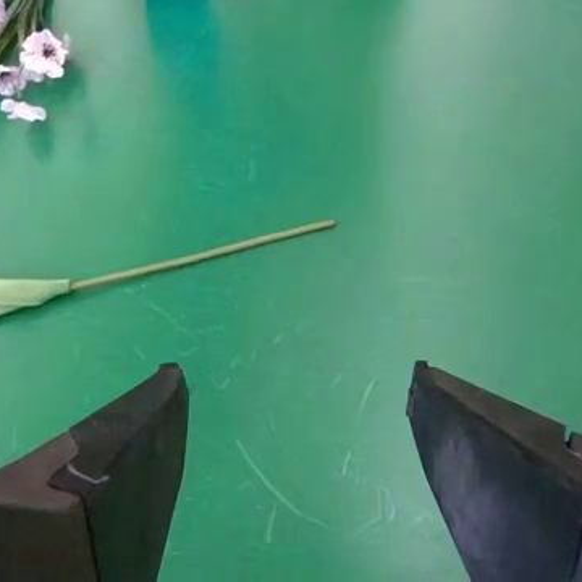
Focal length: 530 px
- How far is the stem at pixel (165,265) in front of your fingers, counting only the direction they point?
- 0.241 metres in the pointing direction.
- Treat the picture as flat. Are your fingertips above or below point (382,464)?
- The fingertips appear above point (382,464) in the picture.
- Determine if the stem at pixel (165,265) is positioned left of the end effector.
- Yes
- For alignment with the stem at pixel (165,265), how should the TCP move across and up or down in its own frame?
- The gripper should go 0.071 metres left and 0.046 metres down.
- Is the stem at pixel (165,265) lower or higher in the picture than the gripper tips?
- The stem at pixel (165,265) is higher in the picture.
